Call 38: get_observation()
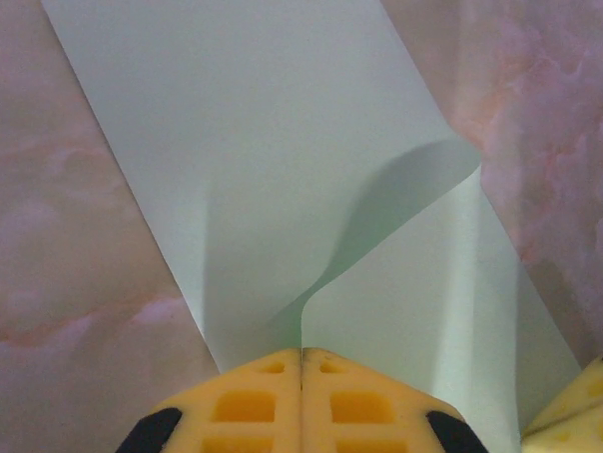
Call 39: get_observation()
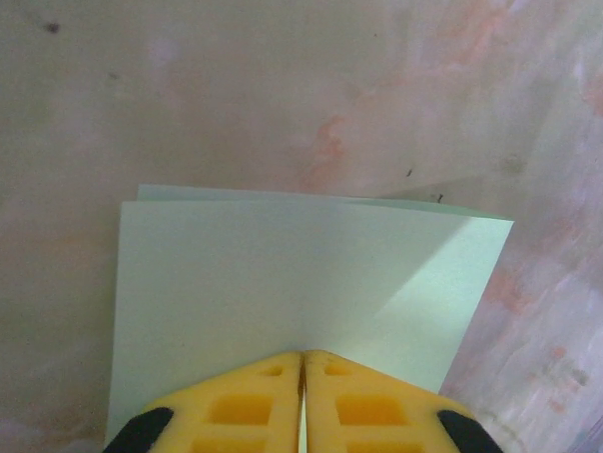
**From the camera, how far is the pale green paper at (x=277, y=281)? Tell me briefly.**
Around 78 millimeters.

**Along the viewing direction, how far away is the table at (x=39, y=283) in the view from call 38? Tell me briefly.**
85 millimeters or so.

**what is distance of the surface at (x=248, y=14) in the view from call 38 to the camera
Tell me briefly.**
That's 115 millimeters.

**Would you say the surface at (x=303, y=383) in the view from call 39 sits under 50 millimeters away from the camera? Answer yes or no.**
No

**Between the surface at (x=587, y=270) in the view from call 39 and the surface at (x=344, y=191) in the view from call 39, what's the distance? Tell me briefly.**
roughly 202 millimeters

